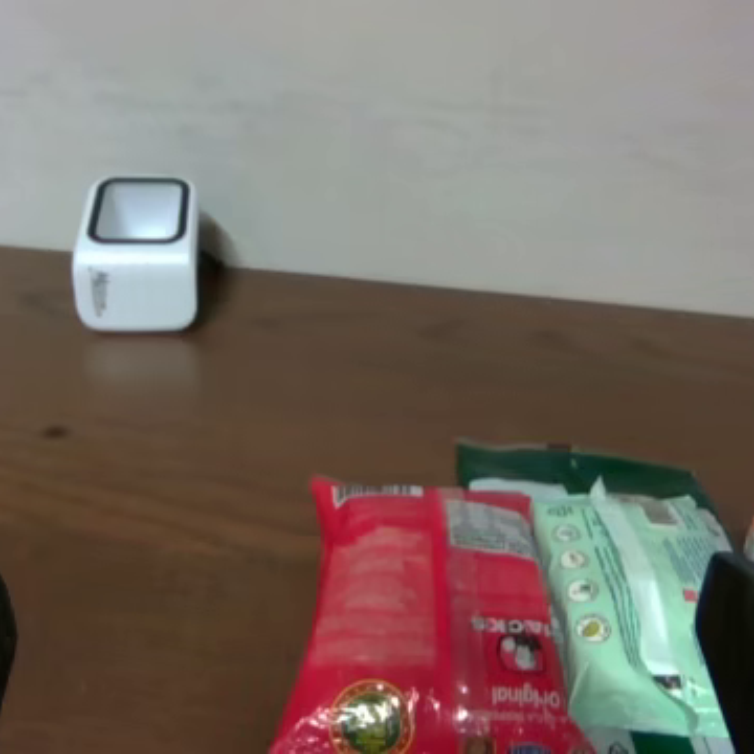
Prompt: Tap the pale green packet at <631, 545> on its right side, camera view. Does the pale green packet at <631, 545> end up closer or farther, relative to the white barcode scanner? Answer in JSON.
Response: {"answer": "closer"}

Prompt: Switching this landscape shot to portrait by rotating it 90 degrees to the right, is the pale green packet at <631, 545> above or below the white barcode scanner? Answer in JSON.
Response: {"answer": "below"}

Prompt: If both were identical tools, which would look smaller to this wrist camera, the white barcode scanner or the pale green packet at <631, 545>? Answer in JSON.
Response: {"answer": "the white barcode scanner"}

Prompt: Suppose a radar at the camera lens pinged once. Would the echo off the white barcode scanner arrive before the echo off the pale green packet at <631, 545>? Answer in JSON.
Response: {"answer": "no"}

